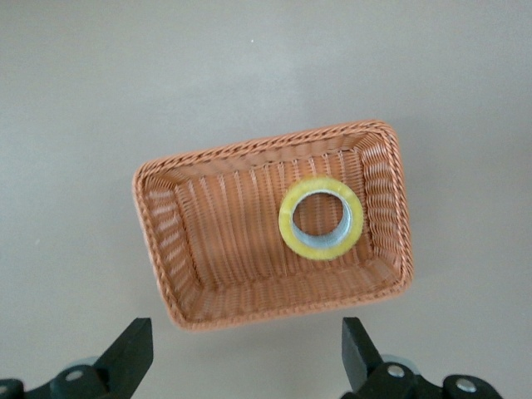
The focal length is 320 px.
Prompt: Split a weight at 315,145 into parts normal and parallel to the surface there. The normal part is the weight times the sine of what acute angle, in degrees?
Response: 20

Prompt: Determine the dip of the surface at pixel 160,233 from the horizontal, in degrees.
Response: 68

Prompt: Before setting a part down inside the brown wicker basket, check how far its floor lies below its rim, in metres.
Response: 0.062

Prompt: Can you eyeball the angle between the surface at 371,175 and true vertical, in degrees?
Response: 21

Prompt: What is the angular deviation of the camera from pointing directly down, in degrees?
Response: 10

